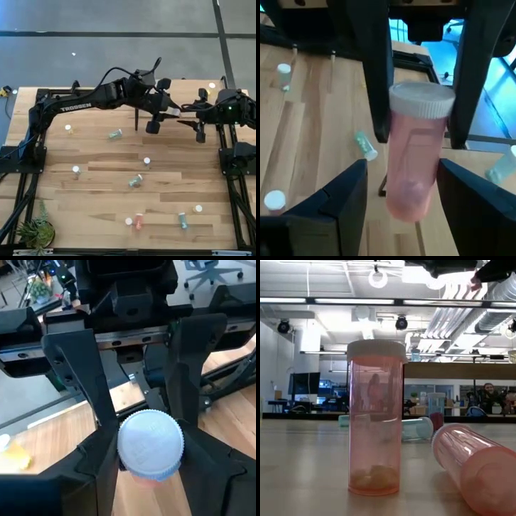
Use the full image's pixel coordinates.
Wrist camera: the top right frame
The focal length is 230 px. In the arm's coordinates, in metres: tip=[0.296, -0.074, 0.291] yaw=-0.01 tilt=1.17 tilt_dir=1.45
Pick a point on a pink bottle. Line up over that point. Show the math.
Pink bottle: pixel (414, 157)
Going straight down, the gripper lands at: (406, 167)
Error right in the picture ~ -0.001 m
Error up in the picture ~ -0.003 m
Picture right, in the arm's axes = (cos(yaw), sin(yaw)) = (cos(-0.01), sin(-0.01)) = (1.000, -0.010)
Picture up, in the arm's axes = (-sin(yaw), cos(yaw)) = (0.010, 1.000)
Move = error right * picture right + error up * picture up = -0.001 * (1.000, -0.010) + (-0.003) * (0.010, 1.000) = (-0.001, -0.003) m
New position = tip + move = (0.296, -0.074) + (-0.001, -0.003) = (0.295, -0.077) m
Length of the move = sqrt((-0.001)**2 + (-0.003)**2) = 0.003 m
Lined up before the move (within 0.02 m)? 0.003 < 0.02, so yes
